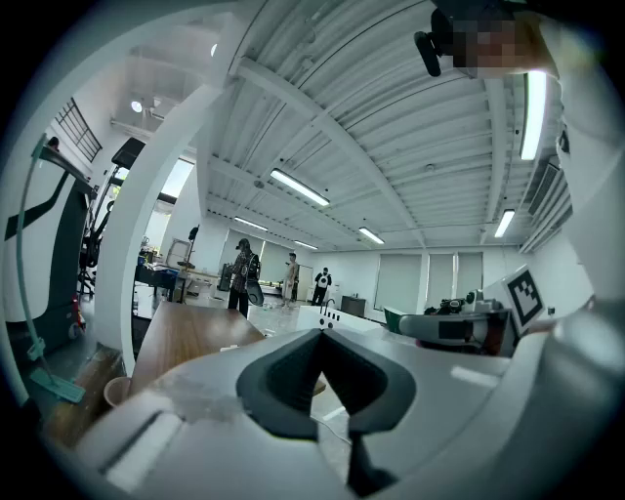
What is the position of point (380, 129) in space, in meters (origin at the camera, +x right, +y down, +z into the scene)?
(0.768, -1.477, 1.377)

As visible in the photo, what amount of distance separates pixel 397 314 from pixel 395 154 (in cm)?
386.8

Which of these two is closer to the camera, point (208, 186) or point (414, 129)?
point (414, 129)

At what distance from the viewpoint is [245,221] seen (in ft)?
14.698

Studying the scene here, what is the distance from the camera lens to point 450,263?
3.471 metres

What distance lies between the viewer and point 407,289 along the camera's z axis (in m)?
4.138

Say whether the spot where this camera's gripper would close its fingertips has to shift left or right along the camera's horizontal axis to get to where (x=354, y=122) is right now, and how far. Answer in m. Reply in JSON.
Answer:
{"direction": "right", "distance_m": 0.437}

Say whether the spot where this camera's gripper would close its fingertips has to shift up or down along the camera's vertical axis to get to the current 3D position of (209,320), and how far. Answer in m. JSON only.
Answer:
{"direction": "down", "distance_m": 0.367}

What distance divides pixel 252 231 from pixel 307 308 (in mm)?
3858

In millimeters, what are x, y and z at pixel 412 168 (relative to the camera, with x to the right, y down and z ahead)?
(1438, -1259, 1795)

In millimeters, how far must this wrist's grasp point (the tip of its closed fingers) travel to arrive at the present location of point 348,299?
5432

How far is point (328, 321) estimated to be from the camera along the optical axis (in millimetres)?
2270

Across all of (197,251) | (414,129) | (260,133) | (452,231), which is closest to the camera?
(414,129)

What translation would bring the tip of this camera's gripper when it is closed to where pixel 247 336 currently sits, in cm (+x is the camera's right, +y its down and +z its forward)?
(-38.7, 41.2, 60.0)

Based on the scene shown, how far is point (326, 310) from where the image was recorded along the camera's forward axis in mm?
2484

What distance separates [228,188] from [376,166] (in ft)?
11.323

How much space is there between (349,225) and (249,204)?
2962 millimetres

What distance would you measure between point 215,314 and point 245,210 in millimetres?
4061

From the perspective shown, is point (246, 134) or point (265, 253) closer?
point (246, 134)

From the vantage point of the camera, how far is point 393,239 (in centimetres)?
434.4

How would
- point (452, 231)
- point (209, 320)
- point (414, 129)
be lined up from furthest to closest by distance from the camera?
point (452, 231) > point (414, 129) > point (209, 320)

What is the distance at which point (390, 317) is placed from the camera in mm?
3771

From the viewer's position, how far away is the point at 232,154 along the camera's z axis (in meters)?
2.136

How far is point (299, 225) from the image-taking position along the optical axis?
4.837 m

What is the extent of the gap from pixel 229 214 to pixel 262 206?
184.0 centimetres

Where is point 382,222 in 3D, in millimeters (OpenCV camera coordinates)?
(1704, -786, 3572)
